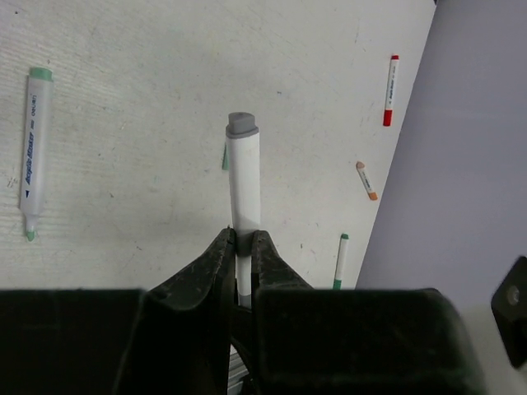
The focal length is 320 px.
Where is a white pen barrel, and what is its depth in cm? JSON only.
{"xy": [242, 131], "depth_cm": 11.8}
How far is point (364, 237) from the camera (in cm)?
68.0
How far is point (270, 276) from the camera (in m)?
0.089
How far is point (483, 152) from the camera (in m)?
0.625
